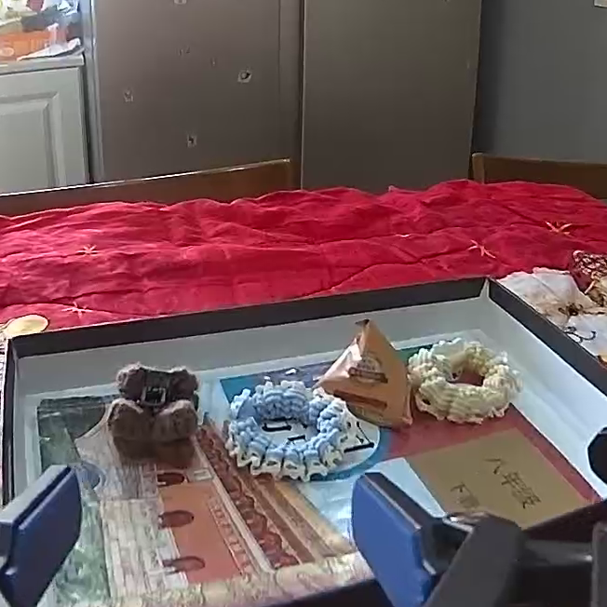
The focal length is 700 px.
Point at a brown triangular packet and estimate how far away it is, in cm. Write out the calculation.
Pixel: (367, 375)
Endpoints: (342, 352), (411, 402)
Apparent size = √((411 - 342)² + (402 - 352)²) = 85 px
True size ≈ 4.5 cm
Depth = focal length · true size / apparent size = 700 · 4.5 / 85 = 37.1 cm
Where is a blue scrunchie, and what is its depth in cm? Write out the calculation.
Pixel: (330, 445)
Endpoints: (228, 421), (342, 436)
Apparent size = √((342 - 228)² + (436 - 421)²) = 115 px
True size ≈ 5.8 cm
Depth = focal length · true size / apparent size = 700 · 5.8 / 115 = 35.3 cm
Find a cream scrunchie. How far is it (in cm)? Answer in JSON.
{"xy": [474, 403], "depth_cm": 35.8}
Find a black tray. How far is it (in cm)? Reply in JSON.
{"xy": [8, 394], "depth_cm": 34.3}
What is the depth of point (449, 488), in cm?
31.8
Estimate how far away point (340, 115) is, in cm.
150.8
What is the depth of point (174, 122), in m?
1.438
